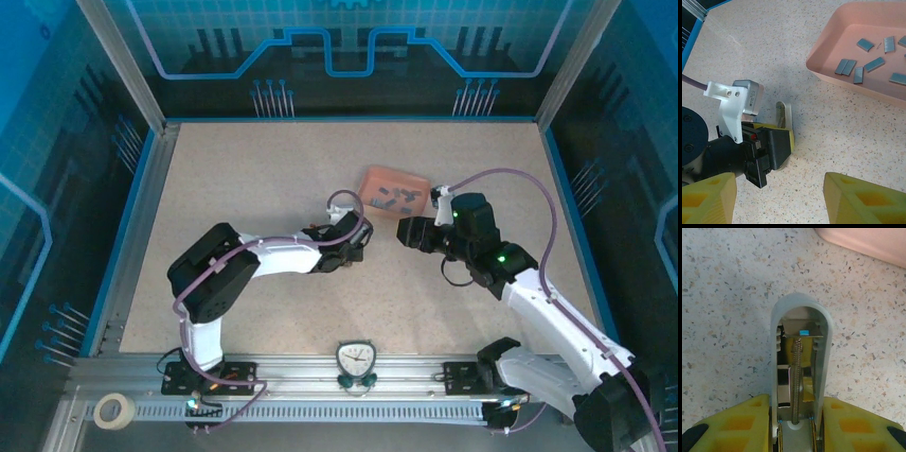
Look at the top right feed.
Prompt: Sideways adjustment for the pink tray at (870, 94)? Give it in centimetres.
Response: right 12.6

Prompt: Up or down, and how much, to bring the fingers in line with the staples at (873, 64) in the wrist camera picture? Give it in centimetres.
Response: up 1.7

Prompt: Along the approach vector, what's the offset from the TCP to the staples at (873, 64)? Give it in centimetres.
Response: 21.3

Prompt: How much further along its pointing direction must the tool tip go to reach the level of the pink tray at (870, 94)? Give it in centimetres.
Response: 16.8

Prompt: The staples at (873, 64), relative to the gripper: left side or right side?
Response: right

